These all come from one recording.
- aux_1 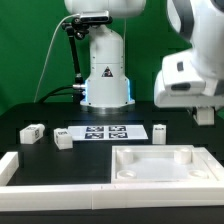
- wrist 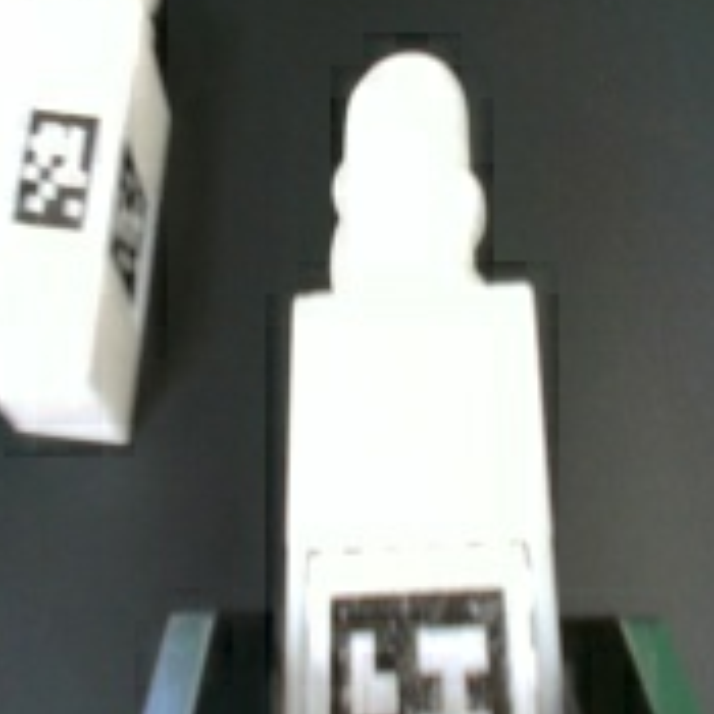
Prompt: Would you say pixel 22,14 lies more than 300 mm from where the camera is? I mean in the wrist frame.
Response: no

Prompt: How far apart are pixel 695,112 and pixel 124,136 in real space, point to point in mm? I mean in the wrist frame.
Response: About 180 mm.

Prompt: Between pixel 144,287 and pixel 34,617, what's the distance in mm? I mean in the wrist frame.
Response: 58 mm

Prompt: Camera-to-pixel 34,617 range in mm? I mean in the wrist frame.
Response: 175 mm or so.

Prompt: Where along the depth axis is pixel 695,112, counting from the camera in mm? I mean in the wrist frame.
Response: Roughly 212 mm from the viewpoint.

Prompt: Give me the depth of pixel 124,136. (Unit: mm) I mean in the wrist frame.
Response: 178 mm or so.

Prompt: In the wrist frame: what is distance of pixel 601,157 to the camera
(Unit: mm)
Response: I'd say 208 mm.

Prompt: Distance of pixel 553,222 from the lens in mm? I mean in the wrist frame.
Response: Roughly 202 mm from the viewpoint.

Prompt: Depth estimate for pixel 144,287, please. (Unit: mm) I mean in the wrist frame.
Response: That's 192 mm.

